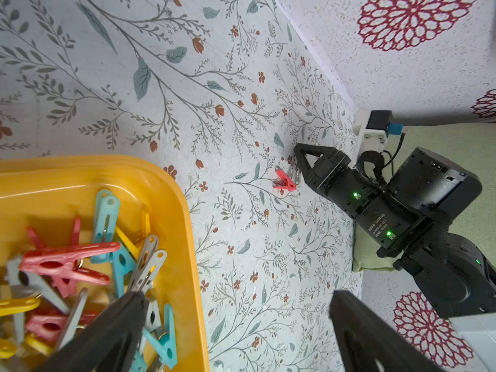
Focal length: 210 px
1. Teleop check: in the wrist view, should I jog up or down to line up with the storage box at (56, 192), and how far, in centimetres?
up by 1.1cm
2. How far does the hand need to go straight ahead to be even with the storage box at (56, 192)?
A) 1.3cm
B) 7.8cm
C) 4.3cm
D) 2.4cm
B)
3. right of the claw: the storage box at (56, 192)?
A) No
B) Yes
A)
